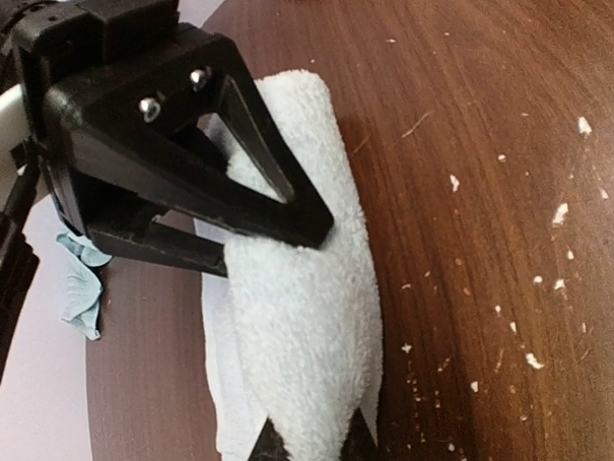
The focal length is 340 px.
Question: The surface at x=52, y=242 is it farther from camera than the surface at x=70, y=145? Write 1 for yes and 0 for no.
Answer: 1

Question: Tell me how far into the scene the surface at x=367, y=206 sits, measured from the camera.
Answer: 14.3 cm

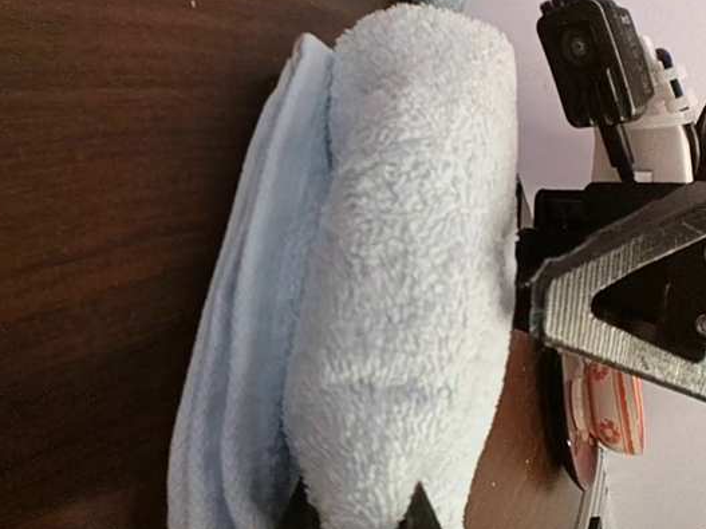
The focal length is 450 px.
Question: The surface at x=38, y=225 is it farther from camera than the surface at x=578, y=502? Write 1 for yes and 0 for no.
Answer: 0

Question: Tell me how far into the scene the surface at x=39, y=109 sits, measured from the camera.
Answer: 7.8 cm

